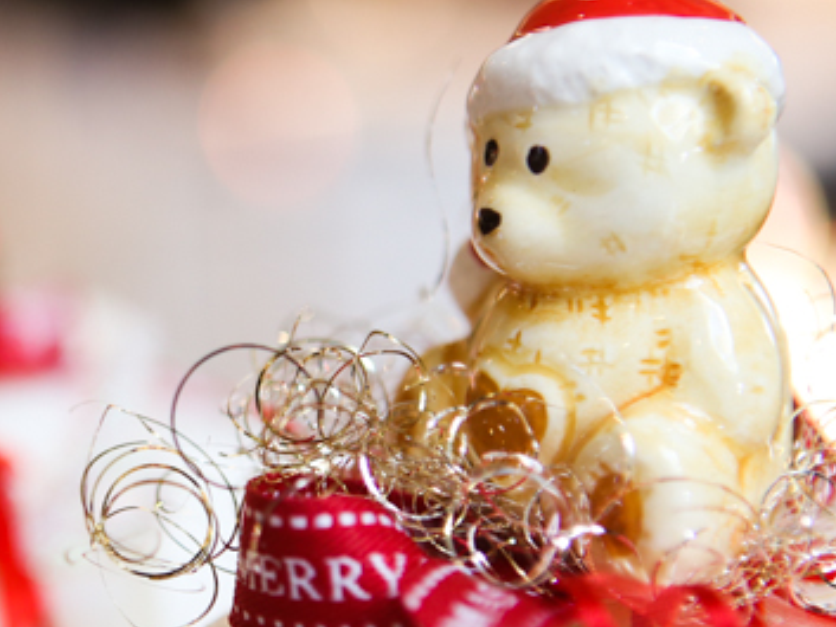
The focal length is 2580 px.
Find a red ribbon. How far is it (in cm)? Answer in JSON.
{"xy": [503, 625], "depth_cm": 25.4}
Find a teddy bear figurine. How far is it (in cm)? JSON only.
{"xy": [626, 266], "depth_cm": 26.2}
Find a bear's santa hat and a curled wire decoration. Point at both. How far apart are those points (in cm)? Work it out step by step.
Bear's santa hat: pixel (619, 39), depth ≈ 25.5 cm
Curled wire decoration: pixel (538, 512), depth ≈ 26.5 cm
Offset in the image plane ≈ 4.8 cm
Depth offset = 26.5 - 25.5 = 1.0 cm
Distance = √(offset in the image plane² + depth offset²) = √(4.8² + 1.0²) = 4.9 cm
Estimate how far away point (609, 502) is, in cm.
26.1
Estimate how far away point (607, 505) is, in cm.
26.1
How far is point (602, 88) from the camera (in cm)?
25.6
